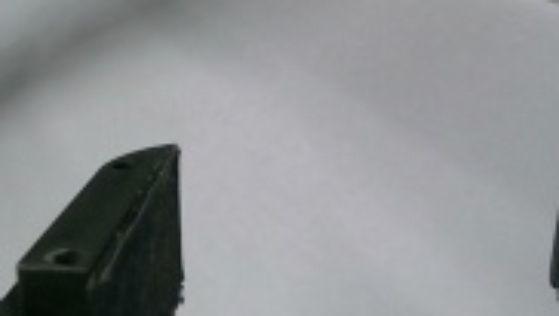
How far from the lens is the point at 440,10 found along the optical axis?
0.28 metres

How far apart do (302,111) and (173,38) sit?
130 millimetres

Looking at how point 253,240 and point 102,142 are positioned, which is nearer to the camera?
point 253,240

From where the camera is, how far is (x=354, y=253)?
8.07 inches

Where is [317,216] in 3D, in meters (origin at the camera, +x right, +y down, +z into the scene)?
(0.013, 0.019, 0.222)

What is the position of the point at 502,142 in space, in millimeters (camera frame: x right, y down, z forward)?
(71, -5, 210)

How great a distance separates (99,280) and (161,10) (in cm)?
35.3

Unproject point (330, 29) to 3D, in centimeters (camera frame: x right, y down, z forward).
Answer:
(2.3, -5.9, 30.5)

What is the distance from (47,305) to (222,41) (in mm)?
284

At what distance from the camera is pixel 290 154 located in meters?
0.25

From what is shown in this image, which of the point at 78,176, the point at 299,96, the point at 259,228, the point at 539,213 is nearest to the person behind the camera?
the point at 539,213

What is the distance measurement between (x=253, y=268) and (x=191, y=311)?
2.4 centimetres

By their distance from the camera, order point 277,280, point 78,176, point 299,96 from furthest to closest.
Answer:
point 78,176, point 299,96, point 277,280

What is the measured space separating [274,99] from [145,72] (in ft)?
0.33

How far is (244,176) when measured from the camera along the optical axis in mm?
255

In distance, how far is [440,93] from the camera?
241 millimetres

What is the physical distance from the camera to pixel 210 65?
1.083ft

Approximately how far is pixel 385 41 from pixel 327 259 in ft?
0.37

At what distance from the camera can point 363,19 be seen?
299 millimetres

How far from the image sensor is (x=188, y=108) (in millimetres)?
309

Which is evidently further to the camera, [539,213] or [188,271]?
[188,271]

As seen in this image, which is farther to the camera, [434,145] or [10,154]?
[10,154]

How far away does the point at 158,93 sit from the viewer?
33.3 centimetres
